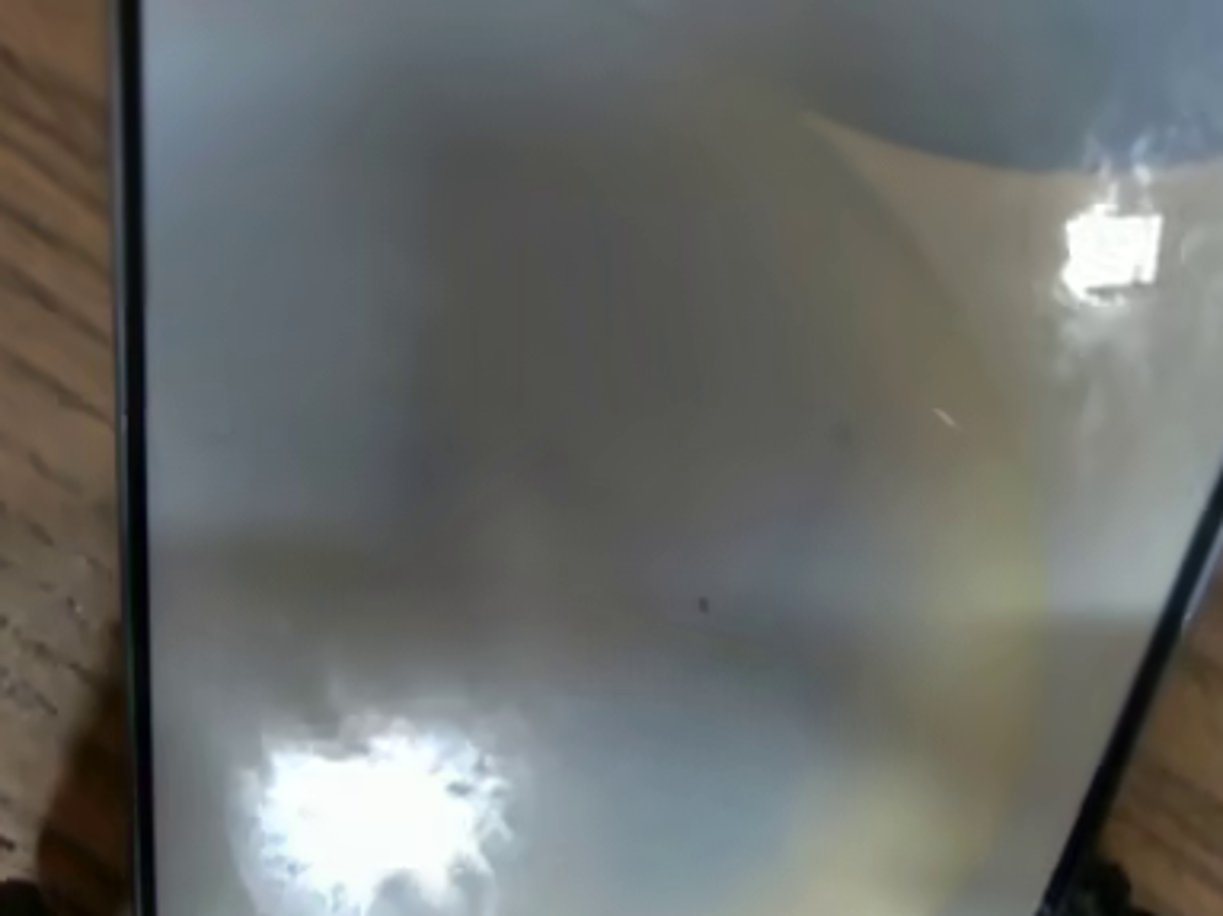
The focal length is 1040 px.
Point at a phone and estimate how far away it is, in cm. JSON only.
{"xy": [720, 333], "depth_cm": 7.4}
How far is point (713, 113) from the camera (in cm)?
6.8
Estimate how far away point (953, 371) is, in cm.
7.5
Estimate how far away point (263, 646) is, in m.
0.085
